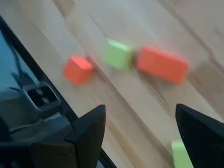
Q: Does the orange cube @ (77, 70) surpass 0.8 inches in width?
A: Yes.
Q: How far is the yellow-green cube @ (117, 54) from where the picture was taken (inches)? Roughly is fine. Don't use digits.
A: Eight inches.
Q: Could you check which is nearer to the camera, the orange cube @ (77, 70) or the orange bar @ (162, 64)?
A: The orange bar.
